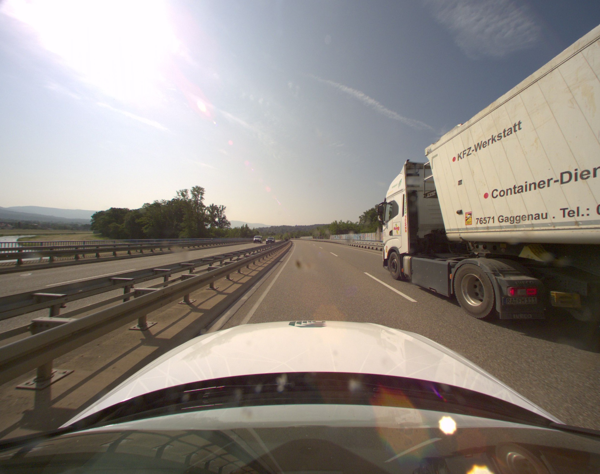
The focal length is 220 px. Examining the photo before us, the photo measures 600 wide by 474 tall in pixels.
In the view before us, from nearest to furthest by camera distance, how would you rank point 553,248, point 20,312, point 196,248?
point 20,312
point 553,248
point 196,248

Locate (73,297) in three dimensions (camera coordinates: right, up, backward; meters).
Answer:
(-3.64, -0.97, -3.55)

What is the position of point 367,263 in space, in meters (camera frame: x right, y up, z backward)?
(3.54, -1.54, -12.52)

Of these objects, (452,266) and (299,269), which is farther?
(299,269)

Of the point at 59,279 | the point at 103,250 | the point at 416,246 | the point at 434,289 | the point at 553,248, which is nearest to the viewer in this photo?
the point at 553,248

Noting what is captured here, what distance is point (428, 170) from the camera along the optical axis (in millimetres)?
6489

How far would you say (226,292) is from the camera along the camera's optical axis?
5949mm

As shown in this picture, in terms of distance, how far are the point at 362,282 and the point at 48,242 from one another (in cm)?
1722

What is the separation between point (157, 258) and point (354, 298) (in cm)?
1647

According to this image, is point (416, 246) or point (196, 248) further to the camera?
point (196, 248)

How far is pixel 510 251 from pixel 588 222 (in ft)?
7.02

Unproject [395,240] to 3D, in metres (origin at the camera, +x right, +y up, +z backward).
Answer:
(3.22, -0.17, -7.91)

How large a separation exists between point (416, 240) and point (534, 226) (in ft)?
10.9

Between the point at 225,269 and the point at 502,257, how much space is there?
672cm

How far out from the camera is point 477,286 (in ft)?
13.5

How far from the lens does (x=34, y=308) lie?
305 centimetres

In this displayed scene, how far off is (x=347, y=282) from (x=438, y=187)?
12.7 feet

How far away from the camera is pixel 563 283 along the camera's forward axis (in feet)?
9.65

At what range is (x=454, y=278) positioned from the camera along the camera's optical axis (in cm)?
482

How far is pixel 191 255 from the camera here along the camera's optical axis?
64.9ft

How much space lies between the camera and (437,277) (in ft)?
17.7

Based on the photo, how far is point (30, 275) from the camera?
371 inches

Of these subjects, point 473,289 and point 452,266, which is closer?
point 473,289
